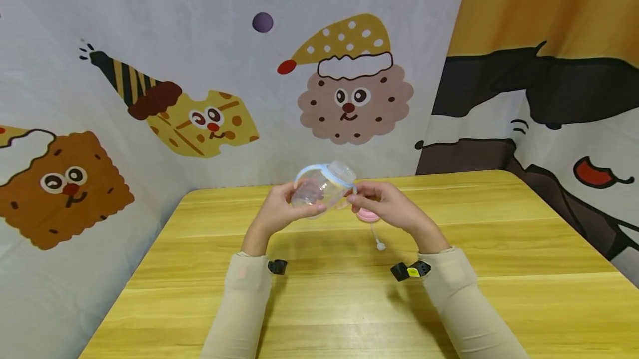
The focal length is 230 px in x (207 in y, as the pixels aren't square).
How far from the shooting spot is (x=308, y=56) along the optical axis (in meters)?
0.475

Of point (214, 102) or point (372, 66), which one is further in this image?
point (214, 102)

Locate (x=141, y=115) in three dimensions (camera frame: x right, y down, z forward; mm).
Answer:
(-419, -169, 555)

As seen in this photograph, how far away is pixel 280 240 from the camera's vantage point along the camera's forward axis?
0.562m

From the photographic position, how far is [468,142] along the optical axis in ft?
2.125

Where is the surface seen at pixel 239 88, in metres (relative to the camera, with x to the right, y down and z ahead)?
(-0.170, -0.221, 0.509)

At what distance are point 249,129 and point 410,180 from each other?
497mm

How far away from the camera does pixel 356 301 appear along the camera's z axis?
452mm

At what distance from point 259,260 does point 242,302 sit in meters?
0.071

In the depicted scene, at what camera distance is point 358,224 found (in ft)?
1.910

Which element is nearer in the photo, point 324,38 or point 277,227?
point 277,227

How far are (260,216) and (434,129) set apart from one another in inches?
20.00

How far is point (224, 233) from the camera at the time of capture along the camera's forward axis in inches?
23.88

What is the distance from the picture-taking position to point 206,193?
74.8 centimetres

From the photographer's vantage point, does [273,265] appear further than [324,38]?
No

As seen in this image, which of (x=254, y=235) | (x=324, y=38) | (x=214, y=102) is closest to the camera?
(x=254, y=235)

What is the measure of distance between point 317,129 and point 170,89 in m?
0.347

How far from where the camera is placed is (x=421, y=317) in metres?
0.421

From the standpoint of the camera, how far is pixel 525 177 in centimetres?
66.7

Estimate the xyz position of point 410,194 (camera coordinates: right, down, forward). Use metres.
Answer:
(0.262, 0.046, 0.658)

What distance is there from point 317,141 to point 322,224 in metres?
0.243

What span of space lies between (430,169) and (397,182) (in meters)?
0.110

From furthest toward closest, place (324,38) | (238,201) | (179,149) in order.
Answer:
(238,201)
(179,149)
(324,38)
